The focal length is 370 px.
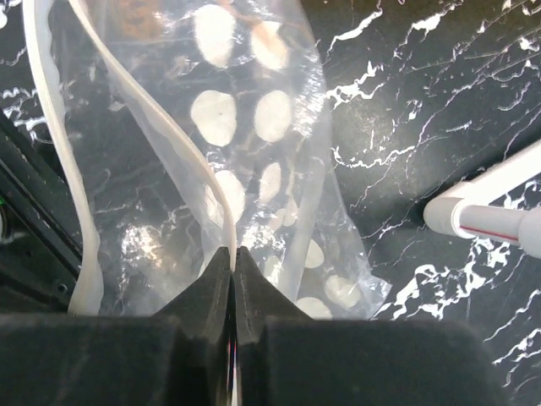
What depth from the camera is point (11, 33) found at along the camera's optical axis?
27.9cm

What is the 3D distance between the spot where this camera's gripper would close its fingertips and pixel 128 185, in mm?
198

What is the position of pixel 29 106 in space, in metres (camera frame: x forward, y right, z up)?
(0.286, -0.200, 0.081)

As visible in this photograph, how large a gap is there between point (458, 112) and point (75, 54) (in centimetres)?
35.1

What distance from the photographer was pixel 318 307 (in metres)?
0.34

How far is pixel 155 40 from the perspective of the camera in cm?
30.2

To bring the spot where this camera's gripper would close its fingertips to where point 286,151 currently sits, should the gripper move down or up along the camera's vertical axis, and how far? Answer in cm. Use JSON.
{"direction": "up", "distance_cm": 6.6}

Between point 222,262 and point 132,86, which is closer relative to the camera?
point 222,262

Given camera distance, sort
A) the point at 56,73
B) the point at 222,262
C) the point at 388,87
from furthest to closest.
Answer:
1. the point at 388,87
2. the point at 56,73
3. the point at 222,262

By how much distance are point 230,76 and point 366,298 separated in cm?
23.9

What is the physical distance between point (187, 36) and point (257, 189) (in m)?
0.14

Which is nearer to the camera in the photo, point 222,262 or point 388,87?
point 222,262

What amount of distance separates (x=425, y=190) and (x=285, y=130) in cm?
14.7

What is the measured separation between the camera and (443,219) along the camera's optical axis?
32.5 cm

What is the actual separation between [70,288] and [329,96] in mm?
289

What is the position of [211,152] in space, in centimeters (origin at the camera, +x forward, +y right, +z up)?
(31.6, -5.1, 4.4)

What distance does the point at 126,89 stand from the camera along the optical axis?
0.30 m

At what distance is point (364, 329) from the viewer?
0.114ft

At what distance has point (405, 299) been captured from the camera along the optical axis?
365 mm

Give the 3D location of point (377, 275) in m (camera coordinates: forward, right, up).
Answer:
(0.357, 0.101, -0.069)

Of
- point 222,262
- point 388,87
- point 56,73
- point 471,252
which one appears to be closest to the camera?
point 222,262

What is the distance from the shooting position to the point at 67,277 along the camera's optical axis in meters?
0.30

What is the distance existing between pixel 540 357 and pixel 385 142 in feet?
0.92

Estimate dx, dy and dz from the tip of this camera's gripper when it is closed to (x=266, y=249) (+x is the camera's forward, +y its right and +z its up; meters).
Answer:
(0.176, 0.012, -0.020)

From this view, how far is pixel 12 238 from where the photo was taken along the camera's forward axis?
290 millimetres

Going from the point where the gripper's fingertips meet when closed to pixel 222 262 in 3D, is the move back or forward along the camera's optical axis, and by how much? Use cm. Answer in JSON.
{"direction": "back", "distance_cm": 2.5}

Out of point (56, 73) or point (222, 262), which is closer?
point (222, 262)
